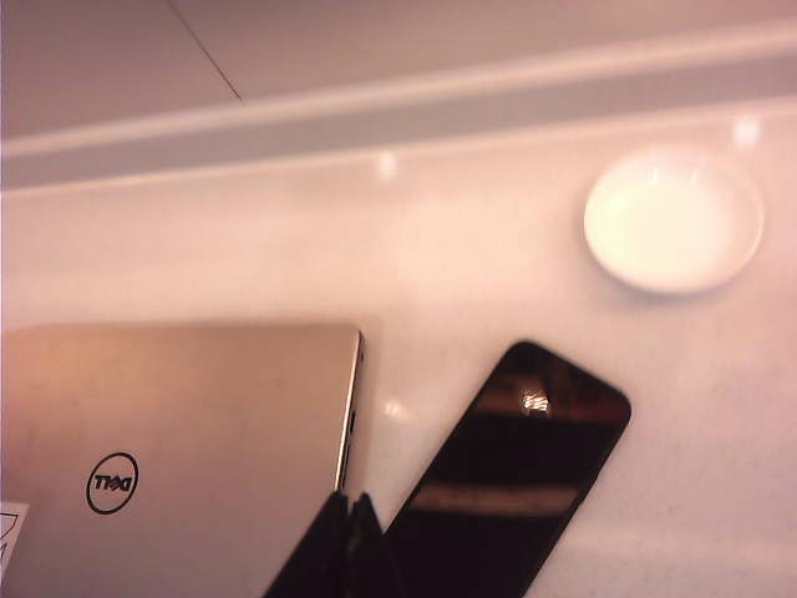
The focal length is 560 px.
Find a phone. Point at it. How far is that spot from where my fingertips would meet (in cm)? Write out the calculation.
Where the fingertips would meet: at (352, 517), depth ≈ 9.6 cm
Phone: at (517, 479), depth ≈ 32.7 cm
Ahead = object depth - fingertip depth = 32.7 - 9.6 = 23.1 cm
Right of the fingertips ≈ 7.3 cm
Down from the fingertips ≈ 6.7 cm
Total distance = √(ahead² + right² + down²) = √(23.1² + 7.3² + 6.7²) = 25.1 cm
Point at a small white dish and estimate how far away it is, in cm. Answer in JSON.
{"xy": [673, 221], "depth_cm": 37.2}
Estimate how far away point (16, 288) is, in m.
0.530
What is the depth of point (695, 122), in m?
0.406
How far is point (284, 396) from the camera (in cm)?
37.8
